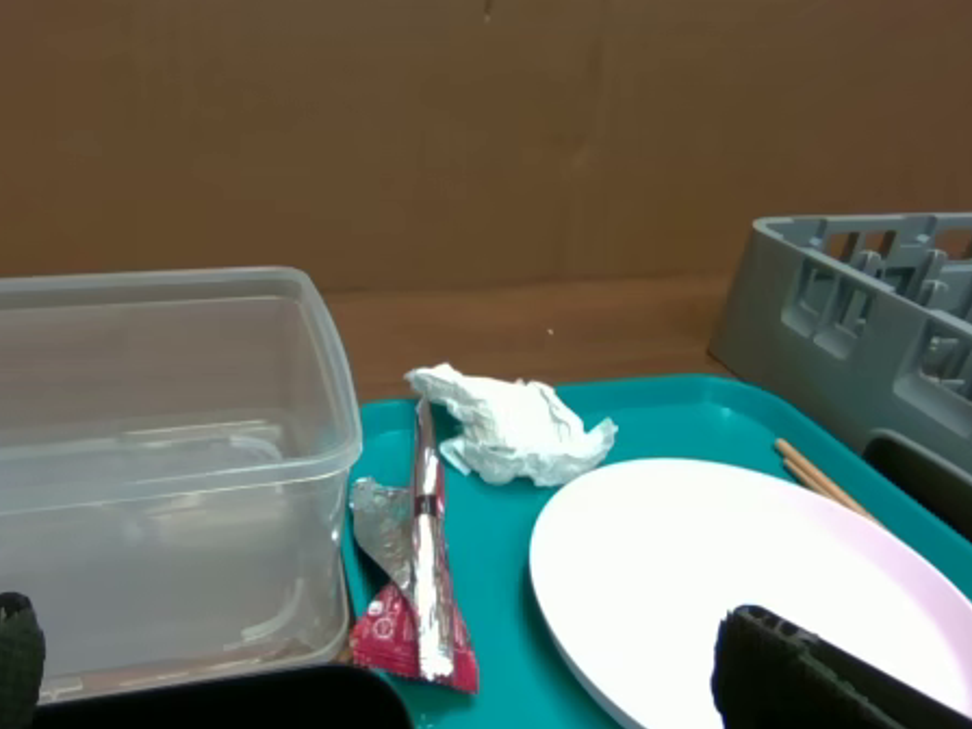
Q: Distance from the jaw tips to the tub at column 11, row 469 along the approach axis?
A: 248mm.
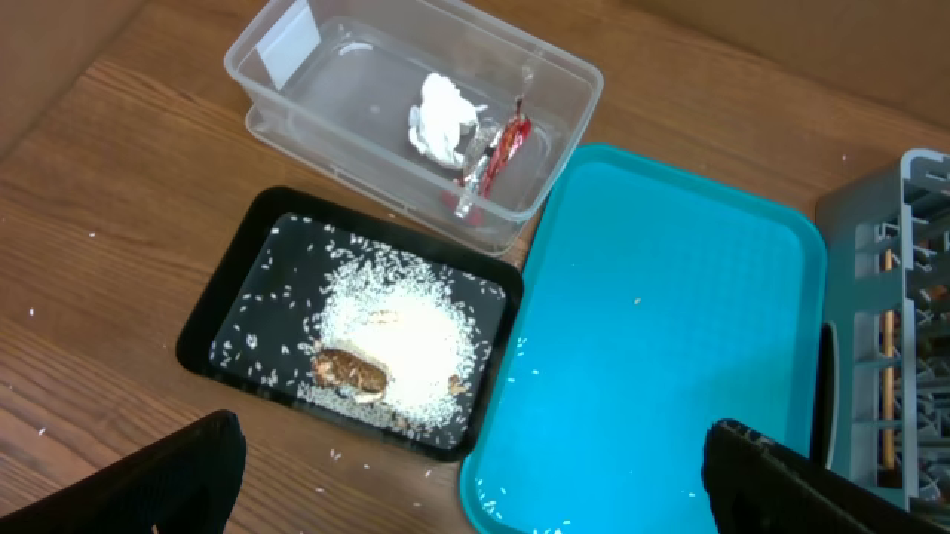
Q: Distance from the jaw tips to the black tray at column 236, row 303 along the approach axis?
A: 318mm.
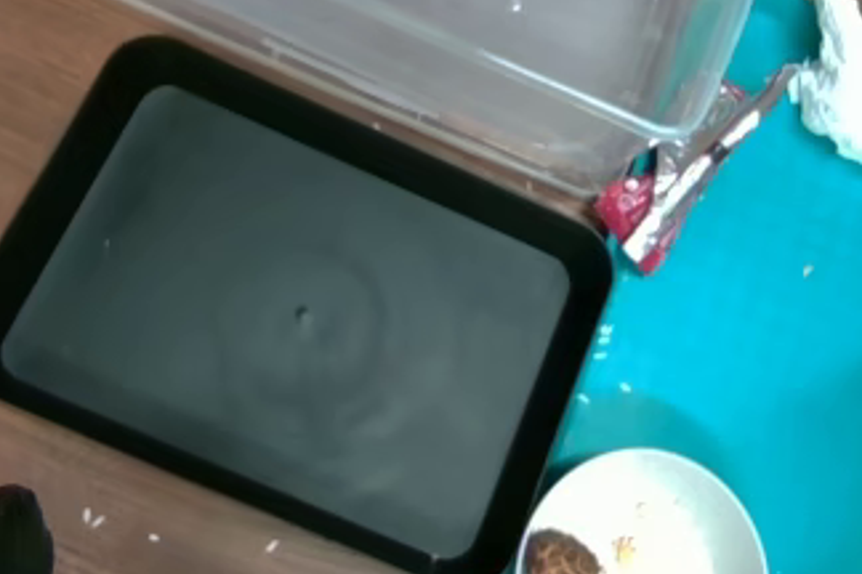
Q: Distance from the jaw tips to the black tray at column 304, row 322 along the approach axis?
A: 297mm.
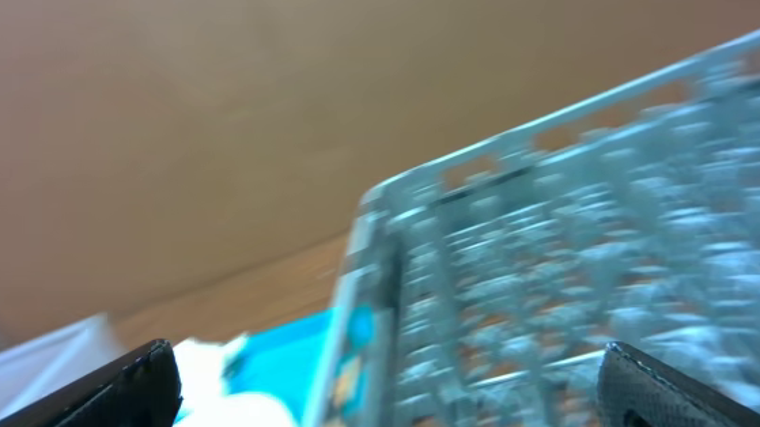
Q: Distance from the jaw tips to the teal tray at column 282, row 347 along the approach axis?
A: 287mm.
